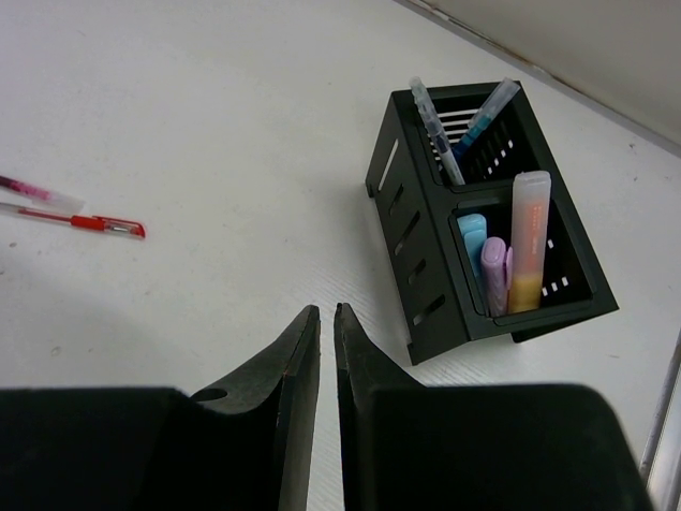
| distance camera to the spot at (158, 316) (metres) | 0.364 |
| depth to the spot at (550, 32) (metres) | 0.497 |
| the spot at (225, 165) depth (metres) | 0.423 |
